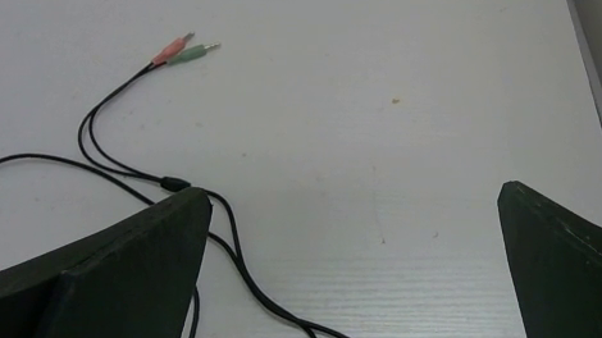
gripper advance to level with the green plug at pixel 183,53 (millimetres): 248
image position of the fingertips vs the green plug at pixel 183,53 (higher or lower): lower
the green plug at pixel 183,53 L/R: left
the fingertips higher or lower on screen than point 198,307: higher
